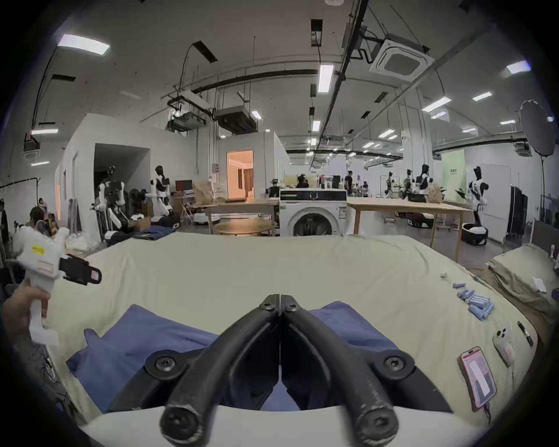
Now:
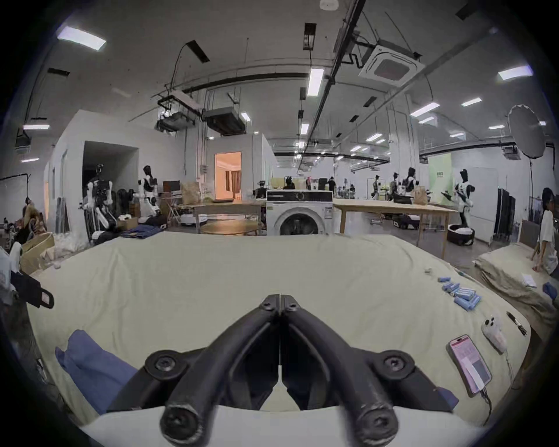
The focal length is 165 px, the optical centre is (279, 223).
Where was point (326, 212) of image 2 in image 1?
[340, 212]
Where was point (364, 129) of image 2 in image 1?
[376, 124]
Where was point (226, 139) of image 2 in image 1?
[237, 138]
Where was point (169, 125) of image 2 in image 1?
[180, 125]
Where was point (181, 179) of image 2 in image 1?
[193, 179]
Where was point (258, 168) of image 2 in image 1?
[270, 166]
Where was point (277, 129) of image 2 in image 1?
[289, 127]
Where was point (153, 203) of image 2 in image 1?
[166, 203]
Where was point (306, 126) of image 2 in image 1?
[317, 122]
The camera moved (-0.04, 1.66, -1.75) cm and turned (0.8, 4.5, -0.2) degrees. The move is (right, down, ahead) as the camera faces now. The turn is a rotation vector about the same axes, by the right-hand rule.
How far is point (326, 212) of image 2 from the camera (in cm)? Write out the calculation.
Match in image 1: (340, 212)
Lens distortion: small
Corrected for the turn = (340, 212) rotated by (-0.8, -4.5, 0.2) degrees = (326, 215)
Disparity in y = 215 - 212 = 3 px, too small to triangulate
Depth by eye ≈ 141.3 cm
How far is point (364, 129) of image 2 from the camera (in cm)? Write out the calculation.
Match in image 1: (376, 124)
Lens distortion: too large to triangulate
Depth by eye ≈ 689.6 cm
